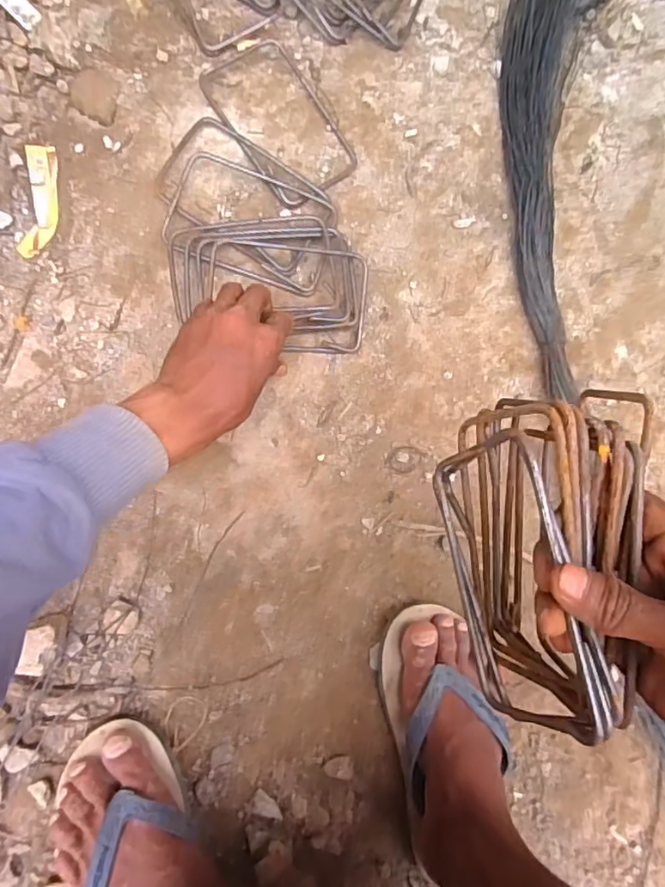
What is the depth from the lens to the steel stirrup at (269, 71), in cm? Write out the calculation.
Opposite edges: (233, 56), (328, 190)
True span parallel to the image plane ≈ 15.7 cm
Apparent span = √((328 - 233)² + (190 - 56)²) = 164 px
Focal length ≈ 560 px
Distance = focal length × true span / apparent span = 560 × 15.7 / 164 = 53.6 cm
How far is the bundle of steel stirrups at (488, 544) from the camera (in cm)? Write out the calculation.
Opposite edges: (601, 389), (579, 743)
True span parallel to the image plane ≈ 19.3 cm
Apparent span = √((601 - 579)² + (743 - 389)²) = 355 px
Distance = focal length × true span / apparent span = 560 × 19.3 / 355 = 30.4 cm
